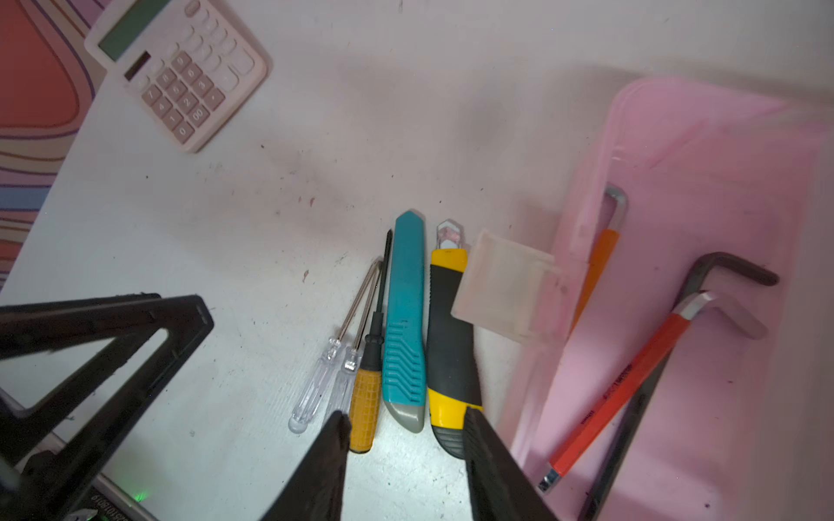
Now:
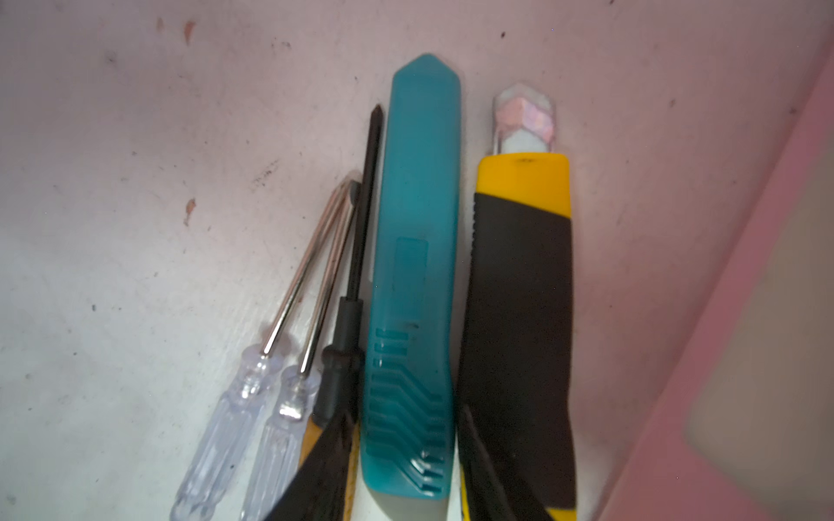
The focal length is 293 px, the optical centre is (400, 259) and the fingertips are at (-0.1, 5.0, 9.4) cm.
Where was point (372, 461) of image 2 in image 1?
[387, 387]
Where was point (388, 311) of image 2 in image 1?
[394, 316]
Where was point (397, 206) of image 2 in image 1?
[397, 271]
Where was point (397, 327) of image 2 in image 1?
[398, 323]
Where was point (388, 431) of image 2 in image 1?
[394, 372]
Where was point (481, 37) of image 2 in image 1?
[432, 202]
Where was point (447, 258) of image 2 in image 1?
[418, 291]
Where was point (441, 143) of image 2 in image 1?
[415, 245]
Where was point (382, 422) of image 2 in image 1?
[392, 368]
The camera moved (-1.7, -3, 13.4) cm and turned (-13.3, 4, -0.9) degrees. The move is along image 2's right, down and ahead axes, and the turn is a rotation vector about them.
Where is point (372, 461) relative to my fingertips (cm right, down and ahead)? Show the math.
Same point in image 1: (387, 387)
Lens distortion: small
Without the rotation = (387, 387) rotated by (13.3, -4, 0.9) degrees = (367, 312)
Shift in y = 312 - 461 = -149 px
Pixels from centre = 312 - 259 = 53 px
Depth = (focal length * move down - pixels from centre * move ahead) / shift = (293 * (-3) - 53 * 13.4) / (-149) = (-879 - 710.2) / (-149) = -1589.2 / (-149) = 10.7 cm
Right of the camera ≈ -1.0 cm
Down from the camera ≈ 6.9 cm
Offset = (right, down, depth) - fingertips = (-1.0, 6.9, 10.7) - (-0.1, 5.0, 9.4) = (-0.9, 1.9, 1.3) cm
Would the fingertips close on that exact spot? no
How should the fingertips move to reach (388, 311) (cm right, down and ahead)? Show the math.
Same point in image 1: (394, 316)
Lens distortion: small, but non-square pixels can throw off triangulation
Estimated depth ≈ 9.9 cm
Right of the camera ≈ -0.4 cm
Down from the camera ≈ 1.6 cm
Offset = (right, down, depth) - fingertips = (-0.4, 1.6, 9.9) - (-0.1, 5.0, 9.4) = (-0.3, -3.4, 0.5) cm
Would the fingertips close on that exact spot? no
